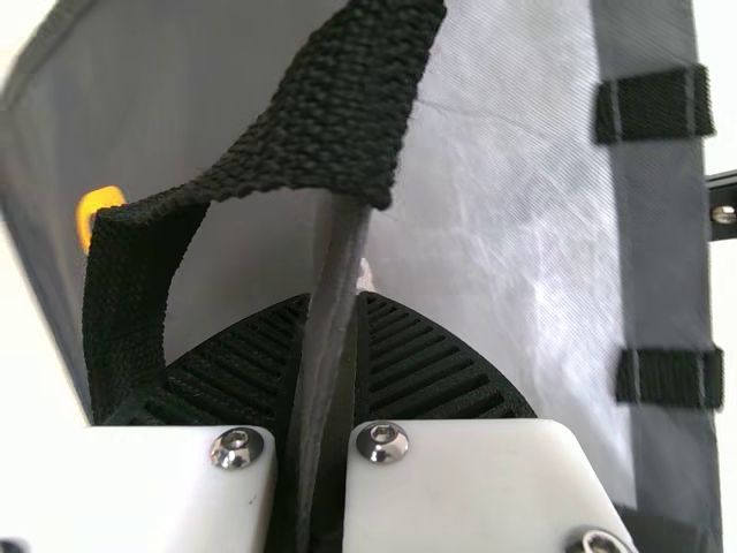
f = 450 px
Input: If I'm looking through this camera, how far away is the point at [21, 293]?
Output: 15.0 in
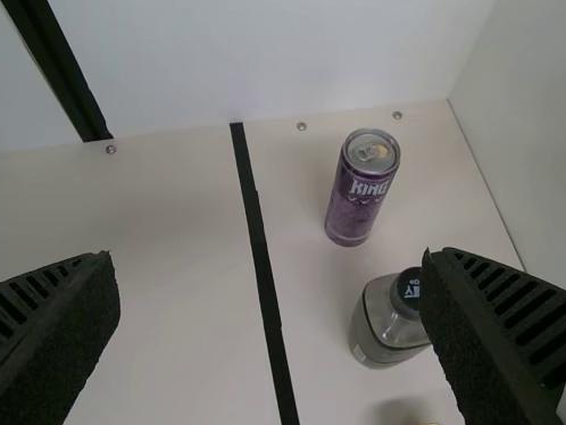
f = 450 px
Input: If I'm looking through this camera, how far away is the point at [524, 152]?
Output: 19.7 in
